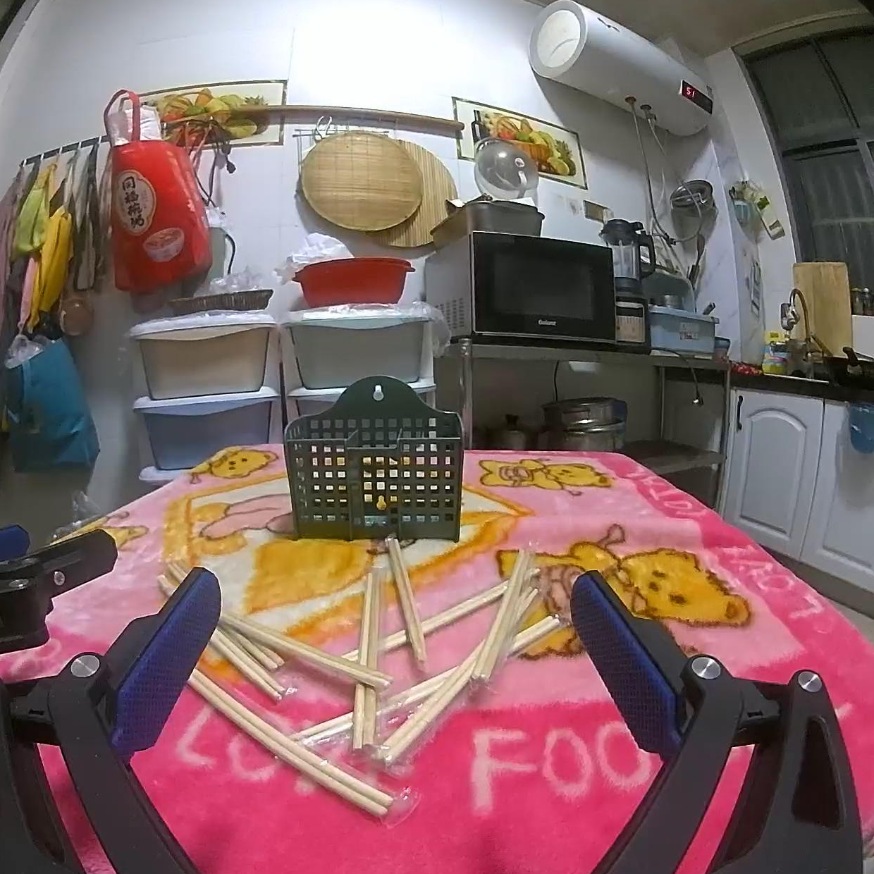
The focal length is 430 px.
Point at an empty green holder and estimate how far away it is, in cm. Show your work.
Position in the image: (376, 486)
Opposite edges: (287, 457), (462, 459)
Size in the image = √((462 − 287)² + (459 − 457)²) = 175 px
Real size ≈ 17.3 cm
Distance = focal length × real size / size in the image = 430 × 17.3 / 175 = 42.5 cm
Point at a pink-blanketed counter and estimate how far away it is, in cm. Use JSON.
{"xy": [541, 803], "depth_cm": 13.3}
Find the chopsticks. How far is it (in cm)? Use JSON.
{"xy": [372, 655], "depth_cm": 24.6}
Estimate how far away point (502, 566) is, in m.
0.371
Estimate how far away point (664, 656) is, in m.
0.068
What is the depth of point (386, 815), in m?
0.134
